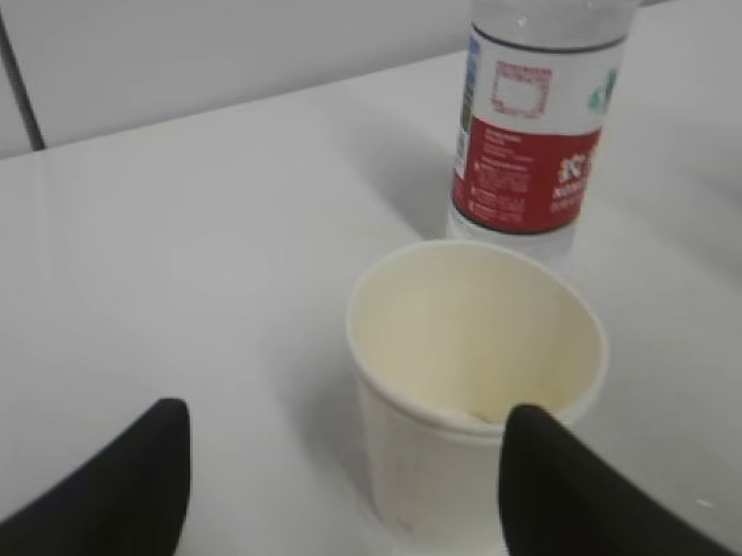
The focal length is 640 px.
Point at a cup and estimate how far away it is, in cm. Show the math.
Position in the image: (477, 362)
Opposite edges: (372, 500), (531, 258)
Size in the image = √((531 - 372)² + (500 - 258)²) = 290 px
True size ≈ 9.8 cm
Distance from the camera = focal length × true size / size in the image = 640 × 9.8 / 290 = 21.6 cm
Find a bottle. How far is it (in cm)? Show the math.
Position in the image: (531, 154)
Opposite edges: (464, 100), (604, 115)
Size in the image = √((604 - 464)² + (115 - 100)²) = 141 px
True size ≈ 5.8 cm
Distance from the camera = focal length × true size / size in the image = 640 × 5.8 / 141 = 26.3 cm
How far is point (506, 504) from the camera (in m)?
0.12
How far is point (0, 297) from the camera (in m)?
0.32
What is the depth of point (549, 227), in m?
0.29
